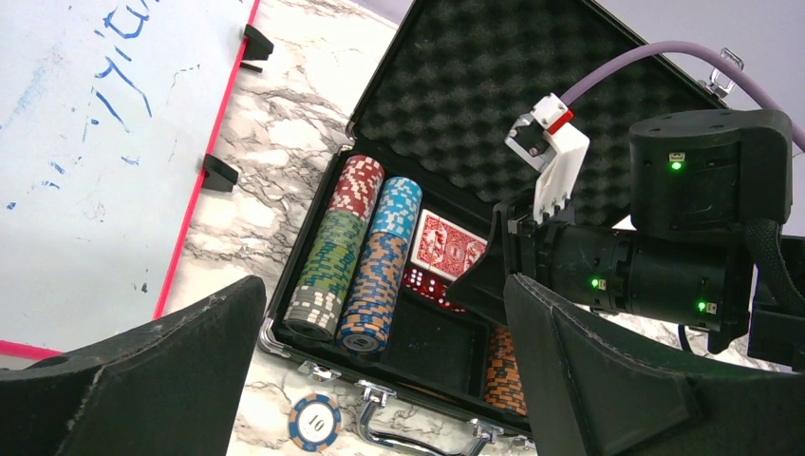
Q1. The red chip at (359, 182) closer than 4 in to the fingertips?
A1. nope

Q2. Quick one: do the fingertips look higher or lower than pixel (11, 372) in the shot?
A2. higher

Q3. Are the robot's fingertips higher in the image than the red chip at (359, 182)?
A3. nope

